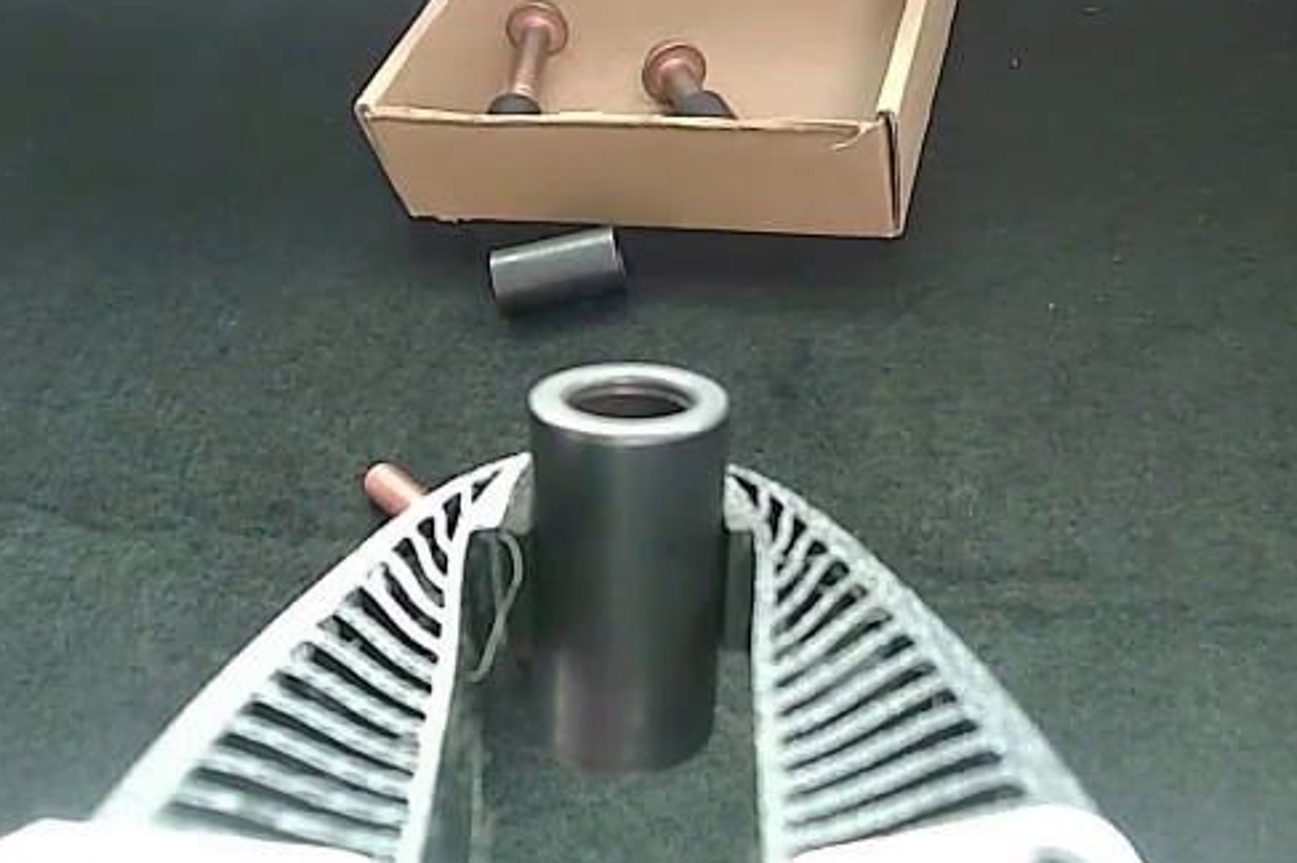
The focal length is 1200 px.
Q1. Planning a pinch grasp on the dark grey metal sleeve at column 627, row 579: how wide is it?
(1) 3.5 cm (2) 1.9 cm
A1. (2) 1.9 cm

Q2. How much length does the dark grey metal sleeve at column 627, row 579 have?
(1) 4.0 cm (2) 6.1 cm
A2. (1) 4.0 cm

